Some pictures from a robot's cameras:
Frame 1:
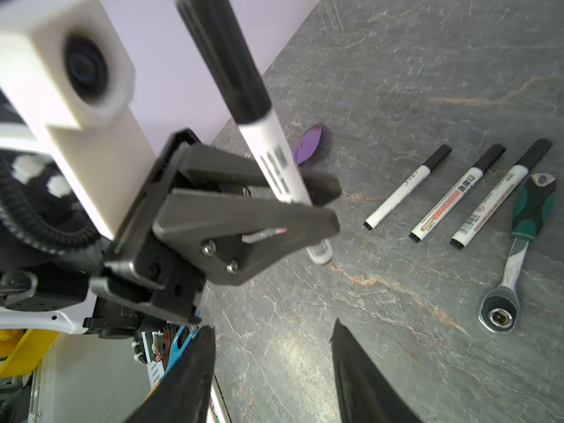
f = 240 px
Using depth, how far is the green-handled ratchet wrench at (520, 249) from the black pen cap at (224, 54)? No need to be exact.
~31 centimetres.

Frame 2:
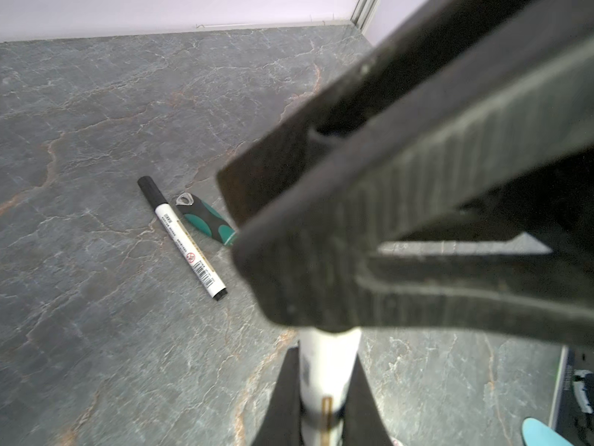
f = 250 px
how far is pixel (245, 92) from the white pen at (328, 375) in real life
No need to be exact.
~38 centimetres.

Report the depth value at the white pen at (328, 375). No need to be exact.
~6 centimetres.

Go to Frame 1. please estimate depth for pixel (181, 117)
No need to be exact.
~56 centimetres.

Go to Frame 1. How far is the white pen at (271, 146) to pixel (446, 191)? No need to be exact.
~30 centimetres.

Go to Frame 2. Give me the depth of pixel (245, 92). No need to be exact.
~37 centimetres.

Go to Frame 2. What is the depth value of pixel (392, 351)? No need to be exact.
~27 centimetres.

